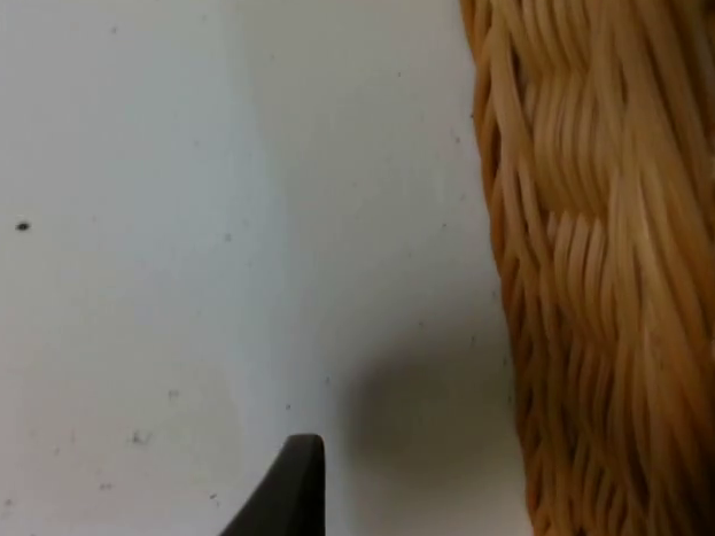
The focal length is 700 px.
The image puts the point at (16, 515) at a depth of 0.117 metres.
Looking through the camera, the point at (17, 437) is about 0.115 metres away.
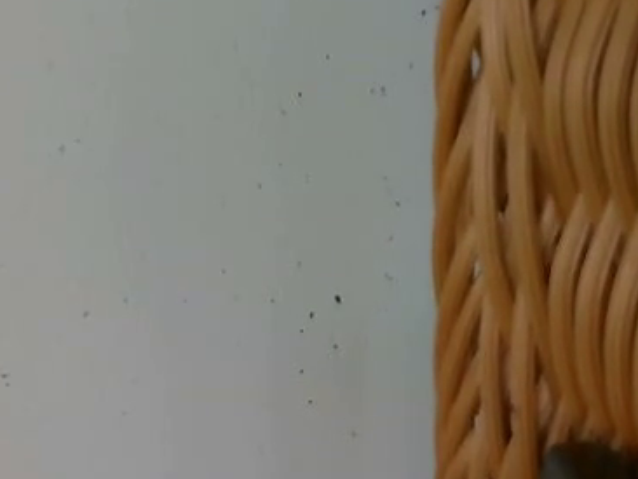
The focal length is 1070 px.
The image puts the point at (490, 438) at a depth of 0.132 metres.
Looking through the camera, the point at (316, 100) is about 0.251 metres away.
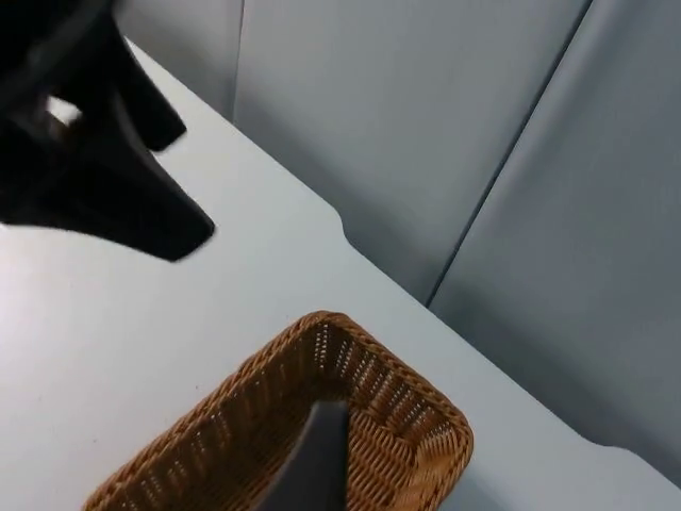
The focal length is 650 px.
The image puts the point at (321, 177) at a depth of 0.840 metres.
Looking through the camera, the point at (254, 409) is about 0.576 metres away.
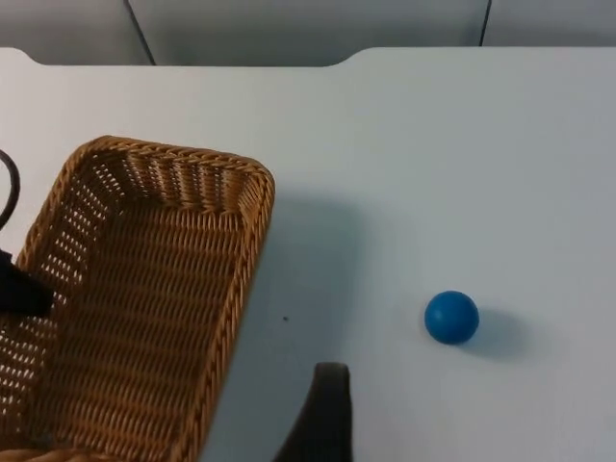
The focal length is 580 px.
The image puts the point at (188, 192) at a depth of 0.568 metres.
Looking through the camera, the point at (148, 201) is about 0.592 metres away.
